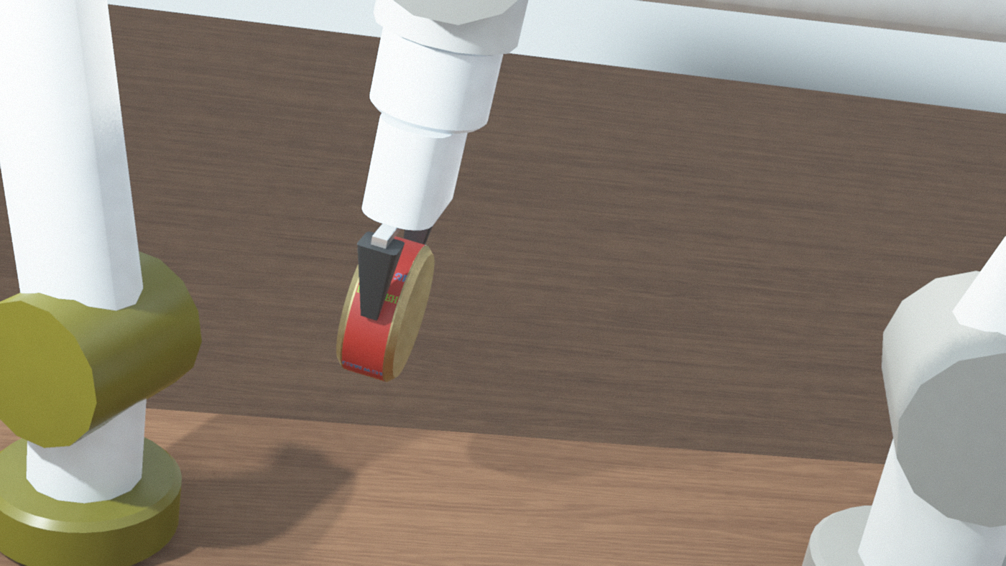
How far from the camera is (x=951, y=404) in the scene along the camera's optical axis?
2.469 feet

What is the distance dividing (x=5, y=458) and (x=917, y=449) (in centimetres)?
50.9

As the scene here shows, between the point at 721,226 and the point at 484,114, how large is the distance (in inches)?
126.27

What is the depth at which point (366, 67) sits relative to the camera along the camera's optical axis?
4785 mm

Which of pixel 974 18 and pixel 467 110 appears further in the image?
pixel 467 110

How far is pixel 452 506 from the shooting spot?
35.49 inches

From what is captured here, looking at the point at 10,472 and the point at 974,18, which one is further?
the point at 10,472

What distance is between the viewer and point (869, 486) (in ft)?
3.30

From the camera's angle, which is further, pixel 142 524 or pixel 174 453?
pixel 174 453

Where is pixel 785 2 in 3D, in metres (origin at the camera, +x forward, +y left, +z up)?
(0.716, -0.142, 0.141)

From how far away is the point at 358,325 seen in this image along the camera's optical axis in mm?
812

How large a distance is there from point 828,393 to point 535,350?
64.6 centimetres

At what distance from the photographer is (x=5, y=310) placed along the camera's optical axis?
2.410ft

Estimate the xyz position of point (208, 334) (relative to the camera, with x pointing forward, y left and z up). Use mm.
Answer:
(2898, 601, -105)

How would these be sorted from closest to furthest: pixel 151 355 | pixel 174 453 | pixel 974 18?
pixel 974 18 < pixel 151 355 < pixel 174 453

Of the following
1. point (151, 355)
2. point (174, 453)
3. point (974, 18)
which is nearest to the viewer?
point (974, 18)

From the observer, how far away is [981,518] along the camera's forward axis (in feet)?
2.54

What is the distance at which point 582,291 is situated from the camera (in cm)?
338.7

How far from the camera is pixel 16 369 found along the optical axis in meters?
0.74

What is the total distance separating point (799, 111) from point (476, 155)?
5.018 ft

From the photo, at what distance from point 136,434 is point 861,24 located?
0.45 m

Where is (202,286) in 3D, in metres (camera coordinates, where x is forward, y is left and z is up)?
(3.091, 0.654, -0.009)

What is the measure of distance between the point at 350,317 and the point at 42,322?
17.1cm
